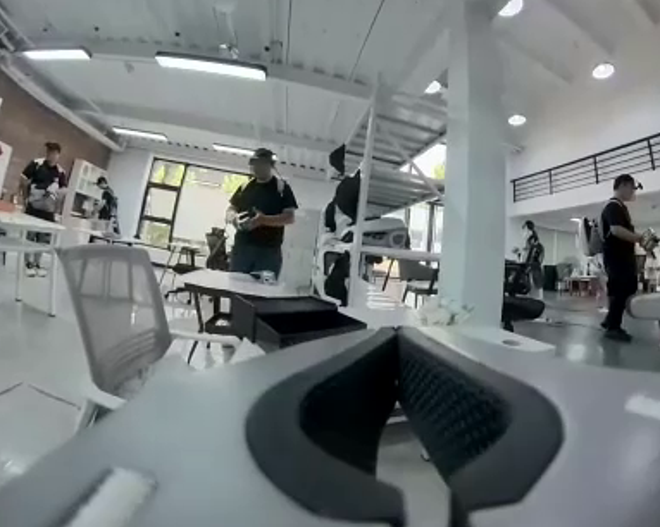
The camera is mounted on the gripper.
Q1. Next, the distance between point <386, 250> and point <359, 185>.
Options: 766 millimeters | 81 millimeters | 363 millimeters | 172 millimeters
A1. 363 millimeters

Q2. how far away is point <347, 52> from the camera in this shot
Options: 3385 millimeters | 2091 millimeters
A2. 2091 millimeters

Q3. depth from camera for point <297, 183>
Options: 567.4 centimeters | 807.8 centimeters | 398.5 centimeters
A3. 567.4 centimeters

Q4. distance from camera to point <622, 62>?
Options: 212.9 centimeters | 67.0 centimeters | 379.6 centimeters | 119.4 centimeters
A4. 212.9 centimeters

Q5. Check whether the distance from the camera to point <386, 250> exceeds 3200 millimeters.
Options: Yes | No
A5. No

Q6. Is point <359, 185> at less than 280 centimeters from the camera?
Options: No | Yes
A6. Yes

